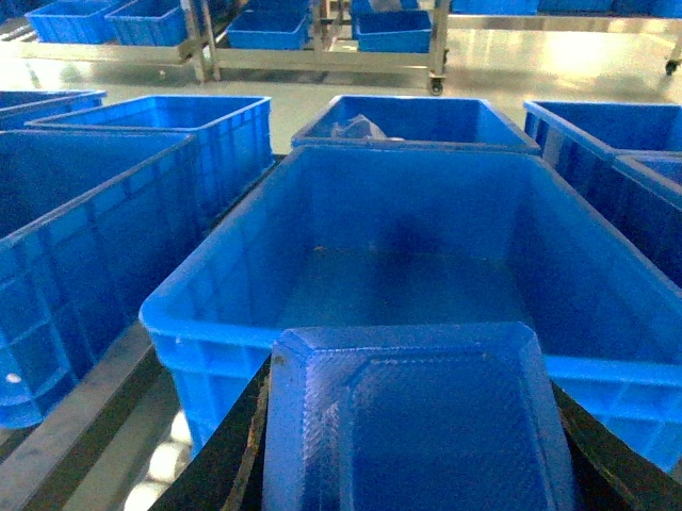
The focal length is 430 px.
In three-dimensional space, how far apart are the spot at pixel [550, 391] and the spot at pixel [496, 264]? 57.5 centimetres.
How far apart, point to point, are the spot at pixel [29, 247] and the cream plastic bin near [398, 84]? No cream plastic bin visible.
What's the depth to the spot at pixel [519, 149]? 58.3 centimetres.
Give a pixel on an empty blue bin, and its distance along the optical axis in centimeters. [214, 313], 31.7 centimetres
